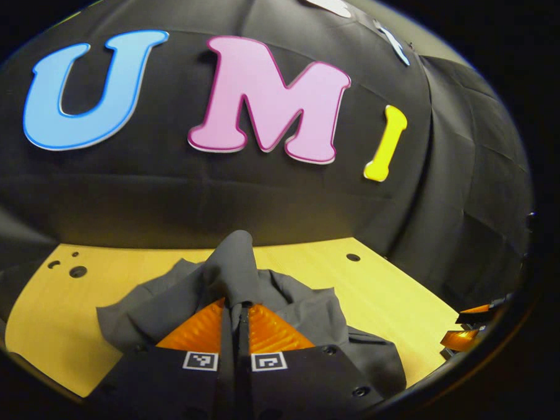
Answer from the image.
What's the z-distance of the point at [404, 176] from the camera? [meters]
0.699 meters
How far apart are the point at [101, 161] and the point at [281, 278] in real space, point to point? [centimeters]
50.2 centimeters
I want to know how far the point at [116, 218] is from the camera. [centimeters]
35.3 centimeters
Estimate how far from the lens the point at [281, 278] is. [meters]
0.452 meters
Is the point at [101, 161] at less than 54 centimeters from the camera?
yes
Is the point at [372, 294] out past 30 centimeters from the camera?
yes
